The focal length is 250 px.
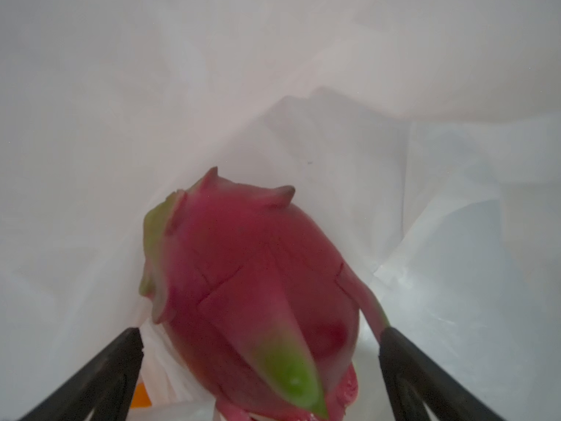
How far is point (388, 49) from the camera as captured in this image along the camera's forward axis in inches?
6.67

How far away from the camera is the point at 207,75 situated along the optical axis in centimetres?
16.1

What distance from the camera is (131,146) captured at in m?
0.158

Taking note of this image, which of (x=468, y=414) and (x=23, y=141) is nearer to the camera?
(x=468, y=414)

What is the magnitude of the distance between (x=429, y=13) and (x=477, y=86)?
0.182 feet

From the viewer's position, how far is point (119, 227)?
15.8 centimetres

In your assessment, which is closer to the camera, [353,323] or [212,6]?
[353,323]

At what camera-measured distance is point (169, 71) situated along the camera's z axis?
0.523ft

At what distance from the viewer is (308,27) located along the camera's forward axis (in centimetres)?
16.5

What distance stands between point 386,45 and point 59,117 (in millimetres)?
226

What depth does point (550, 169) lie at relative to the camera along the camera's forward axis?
17.7 centimetres

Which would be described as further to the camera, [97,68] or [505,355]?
[505,355]

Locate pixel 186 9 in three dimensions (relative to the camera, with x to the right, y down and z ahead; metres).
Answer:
(-0.064, -0.128, 0.160)

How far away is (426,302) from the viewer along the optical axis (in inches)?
6.79

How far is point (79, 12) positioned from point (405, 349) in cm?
25.5

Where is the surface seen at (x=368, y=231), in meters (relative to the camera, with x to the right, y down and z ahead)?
(0.057, 0.013, 0.169)

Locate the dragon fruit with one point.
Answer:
(248,263)

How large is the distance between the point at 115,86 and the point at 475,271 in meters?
0.267
